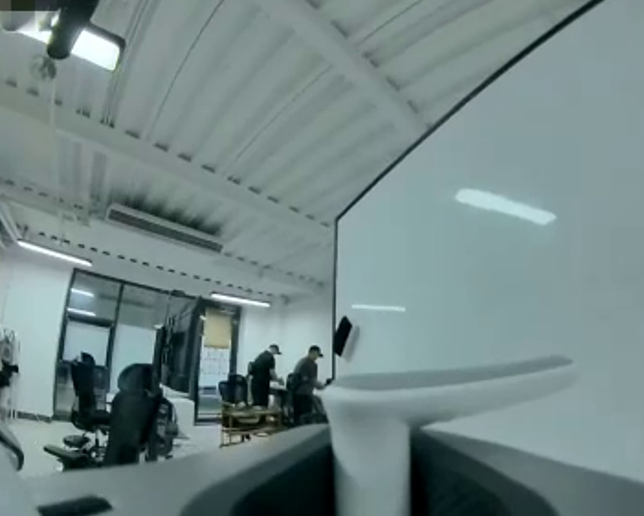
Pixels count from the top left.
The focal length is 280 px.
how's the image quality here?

it's a bit soft and low-res, with a cool greenish tint.

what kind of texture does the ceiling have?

ridged, corrugated panels

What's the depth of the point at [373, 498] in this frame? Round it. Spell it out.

seven centimetres

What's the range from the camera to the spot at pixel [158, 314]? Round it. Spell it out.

four hundred seventy centimetres

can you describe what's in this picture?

it's a tilted view of a white room with office chairs, two people in dark clothes and caps in the background, a big whiteboard-like panel on the right, and a pale, smooth object up close at the bottom.

